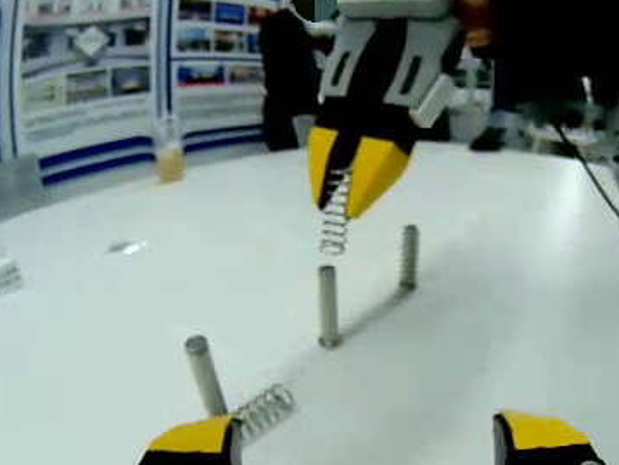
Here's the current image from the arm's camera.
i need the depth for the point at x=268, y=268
0.37 m
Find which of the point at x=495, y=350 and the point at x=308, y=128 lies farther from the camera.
the point at x=308, y=128
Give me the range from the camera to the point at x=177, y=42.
2.01 m
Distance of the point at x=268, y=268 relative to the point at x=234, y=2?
2.54 m
